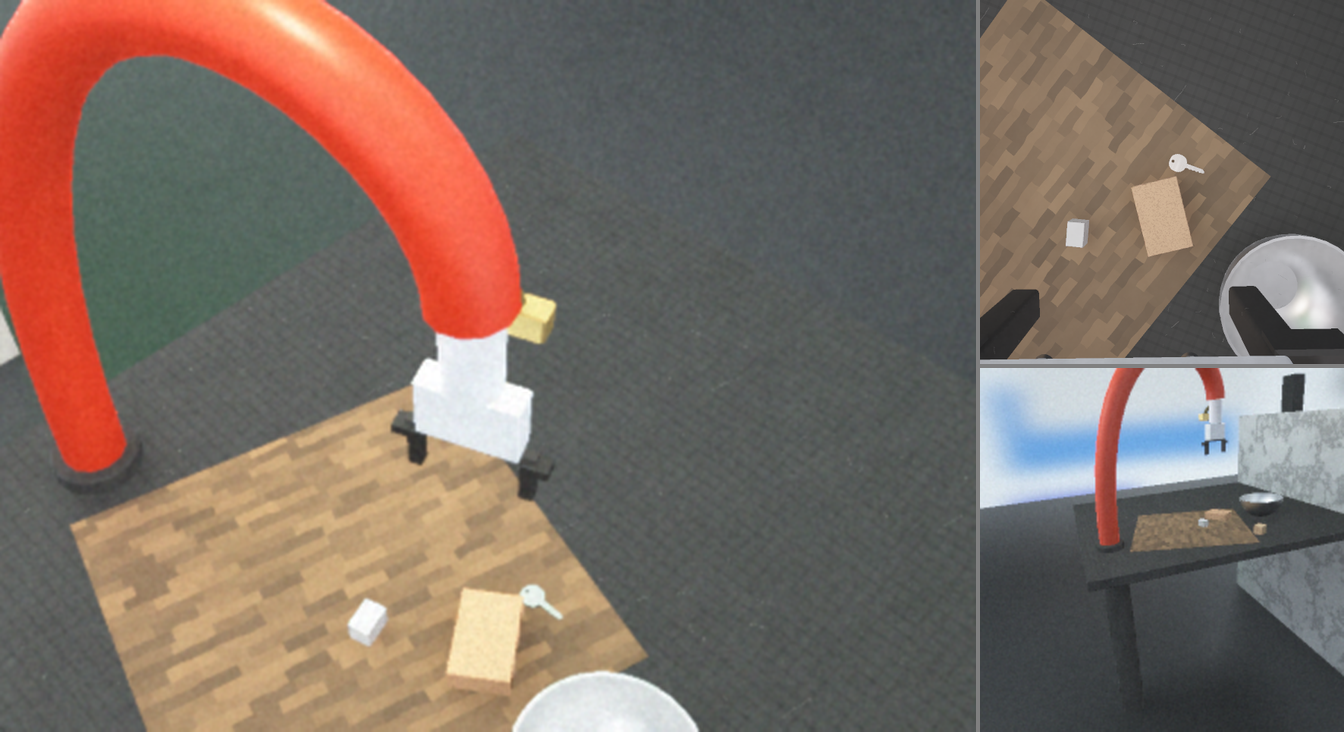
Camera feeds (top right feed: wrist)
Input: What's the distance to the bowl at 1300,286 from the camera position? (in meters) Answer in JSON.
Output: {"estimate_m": 0.354}
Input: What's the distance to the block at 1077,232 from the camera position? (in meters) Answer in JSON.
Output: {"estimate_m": 0.334}
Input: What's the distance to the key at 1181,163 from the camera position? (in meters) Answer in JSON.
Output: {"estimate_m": 0.348}
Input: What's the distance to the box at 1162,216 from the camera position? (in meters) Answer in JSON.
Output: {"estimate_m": 0.329}
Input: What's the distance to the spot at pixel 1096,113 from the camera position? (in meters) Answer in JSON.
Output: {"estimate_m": 0.350}
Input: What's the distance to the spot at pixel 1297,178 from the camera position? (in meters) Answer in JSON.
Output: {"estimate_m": 0.353}
